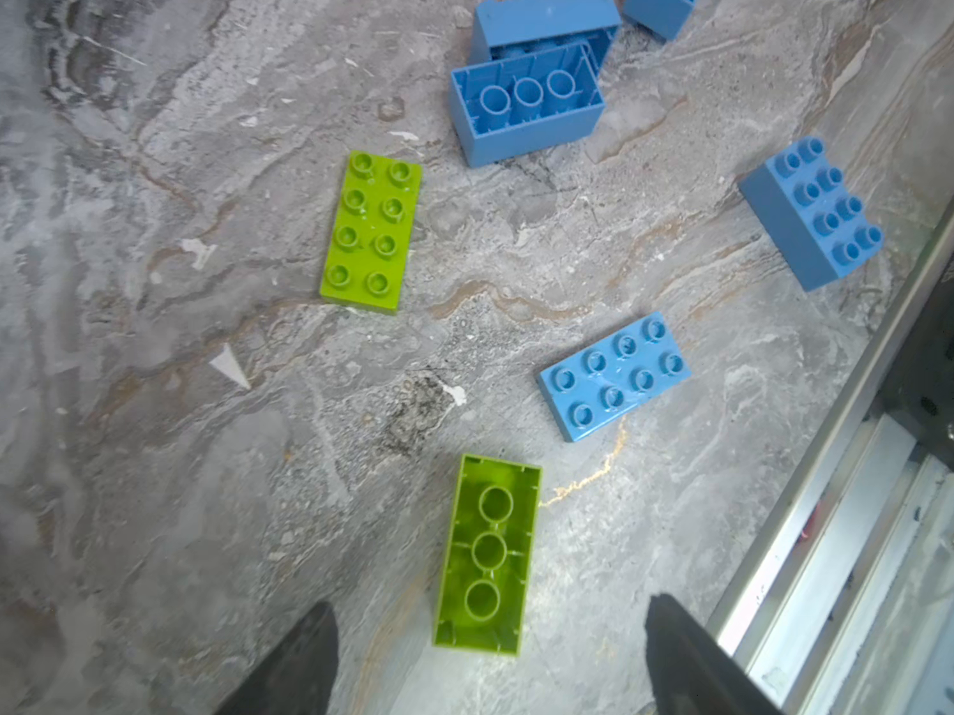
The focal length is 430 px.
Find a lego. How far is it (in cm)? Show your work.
Pixel: (373, 231)
Edge pixels: (357, 305), (386, 157)
Size in the image = sqrt((386 - 357)^2 + (305 - 157)^2) = 151 px
Physical size: about 6.4 cm
Depth = focal length * physical size / size in the image = 430 * 6.4 / 151 = 18.2 cm
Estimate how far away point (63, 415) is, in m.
0.165
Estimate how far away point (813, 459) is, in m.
0.208
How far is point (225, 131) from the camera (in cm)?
19.1
